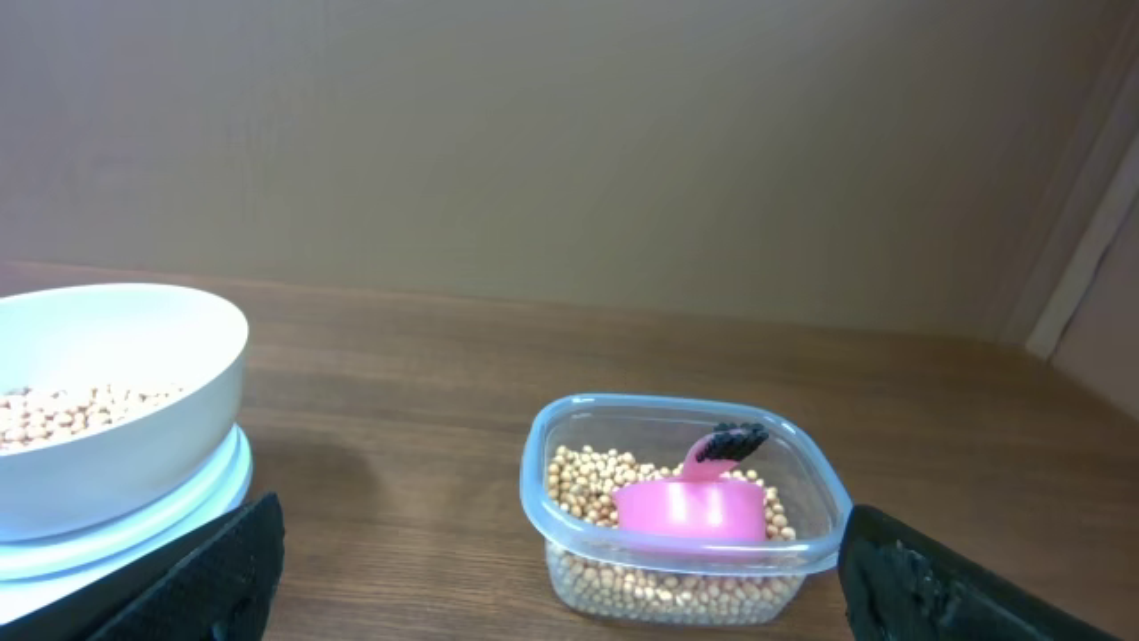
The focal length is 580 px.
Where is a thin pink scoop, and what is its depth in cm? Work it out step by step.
Pixel: (698, 506)
Opposite edges: (623, 487), (762, 487)
Span in the image = 762 - 623 = 139 px
Real span: about 6.5 cm
Depth = focal length * real span / span in the image = 580 * 6.5 / 139 = 27.1 cm
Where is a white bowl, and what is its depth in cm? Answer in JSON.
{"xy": [93, 335], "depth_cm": 34.1}
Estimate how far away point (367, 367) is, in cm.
48.5
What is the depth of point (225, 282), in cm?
60.8
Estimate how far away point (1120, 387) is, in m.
0.556
